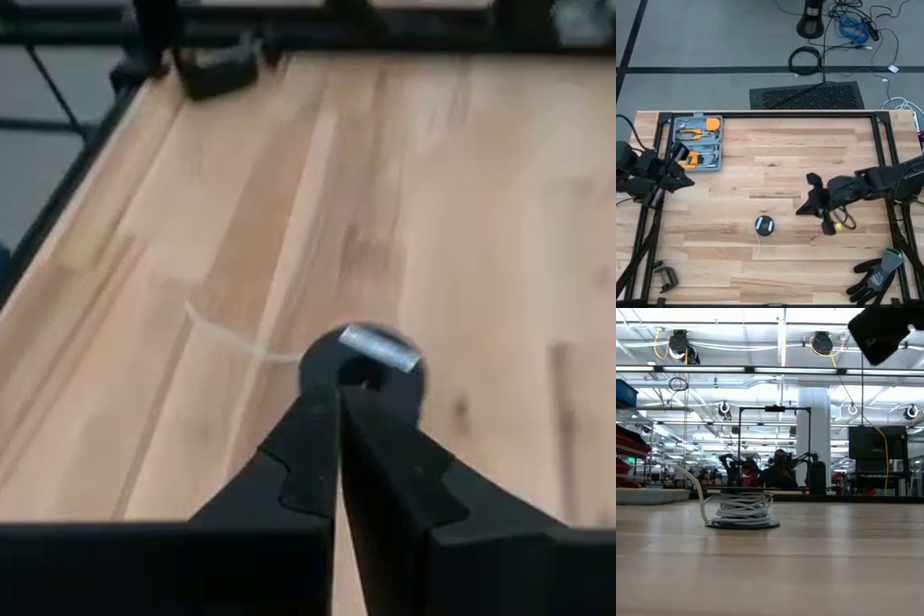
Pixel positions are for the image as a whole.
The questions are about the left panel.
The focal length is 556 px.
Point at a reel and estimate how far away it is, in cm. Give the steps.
Pixel: (368, 353)
Edge pixels: (309, 348), (425, 384)
Apparent span = √((425 - 309)² + (384 - 348)²) = 121 px
True span ≈ 6.4 cm
Depth = focal length × true span / apparent span = 556 × 6.4 / 121 = 29.4 cm
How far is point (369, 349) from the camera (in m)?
0.300
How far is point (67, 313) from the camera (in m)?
0.378
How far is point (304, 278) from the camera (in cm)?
38.0
